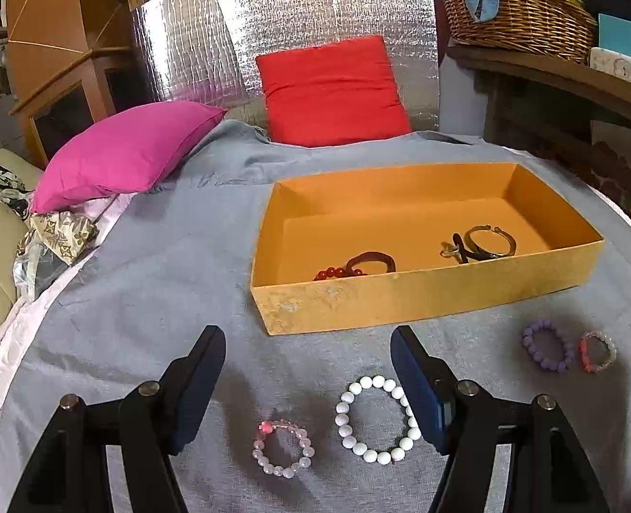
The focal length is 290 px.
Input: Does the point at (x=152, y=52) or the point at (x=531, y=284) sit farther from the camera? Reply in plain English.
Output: The point at (x=152, y=52) sits farther back.
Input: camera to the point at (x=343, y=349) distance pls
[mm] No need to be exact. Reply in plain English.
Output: The depth is 238 millimetres.
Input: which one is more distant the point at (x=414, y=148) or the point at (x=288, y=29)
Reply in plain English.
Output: The point at (x=288, y=29) is more distant.
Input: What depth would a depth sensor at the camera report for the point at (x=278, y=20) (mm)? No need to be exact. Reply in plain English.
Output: Its depth is about 692 millimetres.
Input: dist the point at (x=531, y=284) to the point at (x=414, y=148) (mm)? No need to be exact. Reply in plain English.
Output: ~452 millimetres
